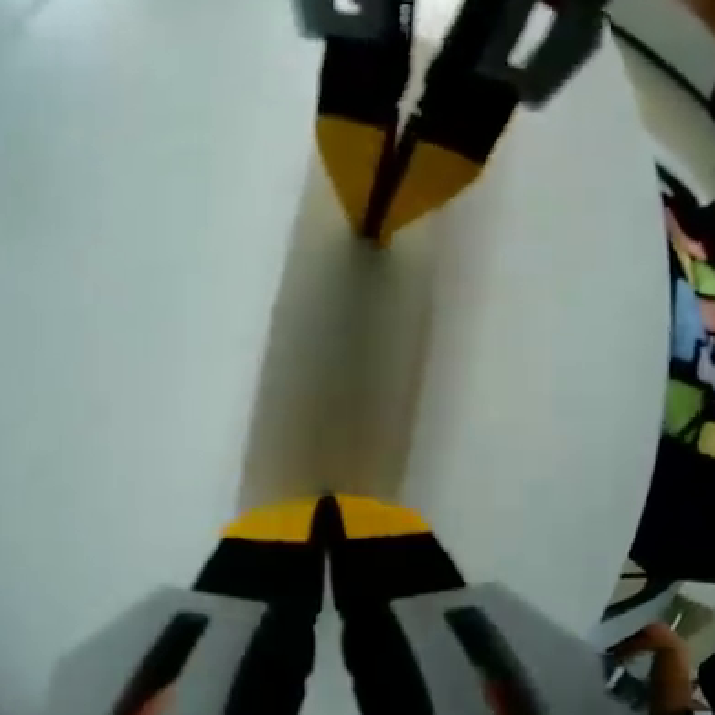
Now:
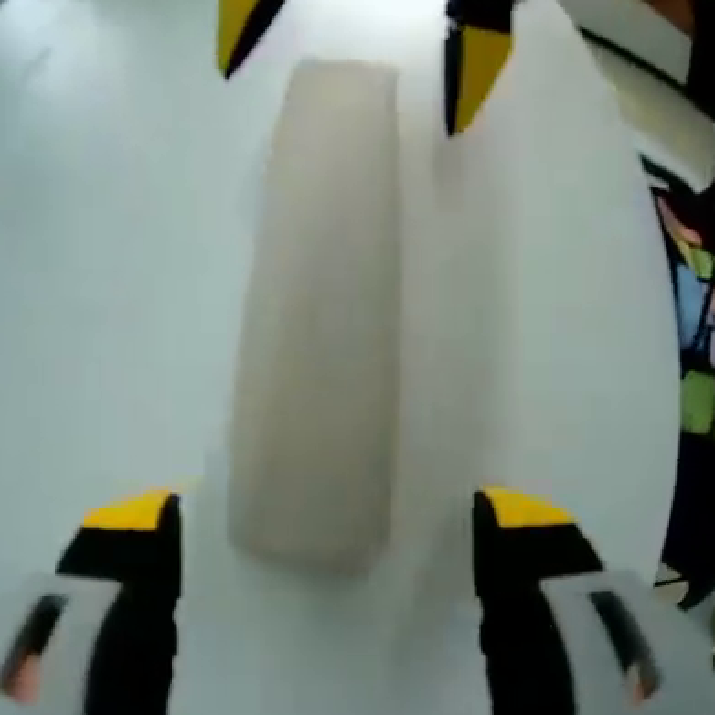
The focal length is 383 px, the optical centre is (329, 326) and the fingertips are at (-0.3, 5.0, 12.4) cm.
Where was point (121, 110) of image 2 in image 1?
[129, 59]
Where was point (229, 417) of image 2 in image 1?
[249, 415]
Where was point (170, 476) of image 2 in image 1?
[182, 471]
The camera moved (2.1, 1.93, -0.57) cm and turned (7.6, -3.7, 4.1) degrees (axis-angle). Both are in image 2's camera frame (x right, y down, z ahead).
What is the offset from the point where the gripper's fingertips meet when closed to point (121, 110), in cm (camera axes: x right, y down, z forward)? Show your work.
In image 1: (129, 59)
Lens distortion: too large to triangulate
Estimated depth ≈ 20.5 cm
Right of the camera ≈ -14.4 cm
Down from the camera ≈ -15.0 cm
Offset = (right, down, depth) - fingertips = (-14.4, -15.0, 20.5) - (-0.3, 5.0, 12.4) = (-14.1, -20.0, 8.1) cm
If I closed now, would that point be between the fingertips? no
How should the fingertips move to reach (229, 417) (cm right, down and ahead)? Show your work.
In image 1: (249, 415)
Lens distortion: small
Without the rotation = (249, 415) rotated by (-7.6, 3.7, -4.1) degrees = (280, 474)
Shift in y = 474 - 417 = 57 px
Pixels from centre = 474 - 326 = 148 px
Depth = (focal length × move down - pixels from centre × move ahead) / shift = (383 × 1.93 - 148 × (-0.57)) / 57 = (739.19 - (-84.36)) / 57 = 823.55 / 57 = 14.4 cm
Right of the camera ≈ -3.9 cm
Down from the camera ≈ 3.6 cm
Offset = (right, down, depth) - fingertips = (-3.9, 3.6, 14.4) - (-0.3, 5.0, 12.4) = (-3.6, -1.4, 2.0) cm
If I closed now, would that point be between the fingertips? no
